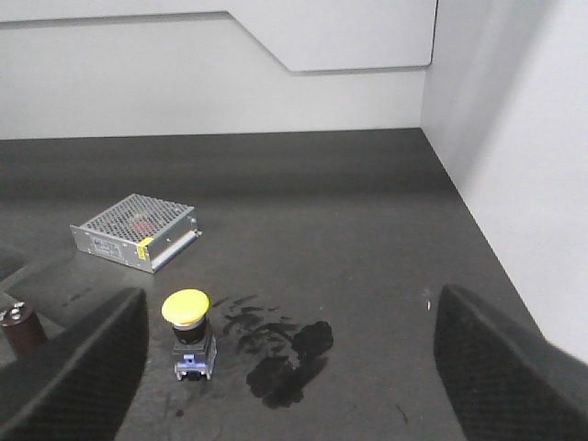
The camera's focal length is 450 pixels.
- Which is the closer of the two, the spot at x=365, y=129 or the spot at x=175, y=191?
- The spot at x=175, y=191, I think.
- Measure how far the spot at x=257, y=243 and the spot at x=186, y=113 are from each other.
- I'd say 18.0 in.
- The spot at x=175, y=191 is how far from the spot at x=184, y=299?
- Around 14.7 in.
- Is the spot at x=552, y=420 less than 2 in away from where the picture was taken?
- no
